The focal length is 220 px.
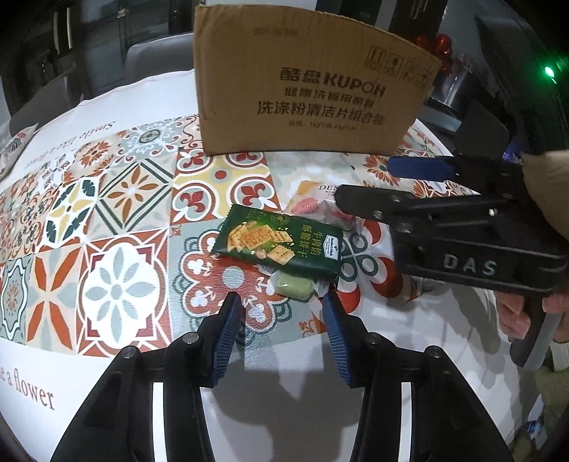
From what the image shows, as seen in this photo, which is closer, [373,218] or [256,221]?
[373,218]

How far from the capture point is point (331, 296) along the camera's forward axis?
0.114 meters

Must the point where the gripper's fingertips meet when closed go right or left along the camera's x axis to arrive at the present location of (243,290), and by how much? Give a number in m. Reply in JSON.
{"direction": "left", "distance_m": 0.025}

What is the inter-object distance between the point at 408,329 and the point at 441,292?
2.18 inches

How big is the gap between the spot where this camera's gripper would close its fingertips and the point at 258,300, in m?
0.017

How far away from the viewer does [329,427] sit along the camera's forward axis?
9.8cm

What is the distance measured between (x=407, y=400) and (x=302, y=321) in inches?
4.12

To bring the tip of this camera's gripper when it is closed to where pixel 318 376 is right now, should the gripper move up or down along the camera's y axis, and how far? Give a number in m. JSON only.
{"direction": "down", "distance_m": 0.049}

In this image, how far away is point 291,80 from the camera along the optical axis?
14.3 centimetres

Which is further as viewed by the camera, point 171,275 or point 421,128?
point 421,128

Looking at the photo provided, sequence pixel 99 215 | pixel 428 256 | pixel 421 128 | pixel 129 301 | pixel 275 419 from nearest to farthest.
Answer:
1. pixel 428 256
2. pixel 275 419
3. pixel 129 301
4. pixel 99 215
5. pixel 421 128

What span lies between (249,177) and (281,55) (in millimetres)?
112

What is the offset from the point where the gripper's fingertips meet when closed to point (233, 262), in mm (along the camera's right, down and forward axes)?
(-33, -21, 18)

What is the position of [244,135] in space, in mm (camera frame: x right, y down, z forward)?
(-35, -100, 188)

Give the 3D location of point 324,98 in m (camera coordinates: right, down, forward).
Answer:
(0.038, -0.128, 0.162)

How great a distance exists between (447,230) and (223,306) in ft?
0.347

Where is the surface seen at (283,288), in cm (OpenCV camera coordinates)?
(0.1, 2.9, 13.4)

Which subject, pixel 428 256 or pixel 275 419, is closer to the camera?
pixel 428 256

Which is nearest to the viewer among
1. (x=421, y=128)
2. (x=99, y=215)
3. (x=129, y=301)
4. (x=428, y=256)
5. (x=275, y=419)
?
(x=428, y=256)

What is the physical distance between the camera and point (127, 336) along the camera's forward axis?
10.9 cm

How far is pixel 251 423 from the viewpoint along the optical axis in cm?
9.6

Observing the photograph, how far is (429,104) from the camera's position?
171.7 centimetres

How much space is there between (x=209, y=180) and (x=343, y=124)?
143 millimetres

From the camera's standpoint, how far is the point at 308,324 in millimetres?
133

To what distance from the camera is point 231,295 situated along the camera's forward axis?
0.116 metres

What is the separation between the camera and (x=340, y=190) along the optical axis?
12.5 cm

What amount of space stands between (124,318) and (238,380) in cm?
8.8
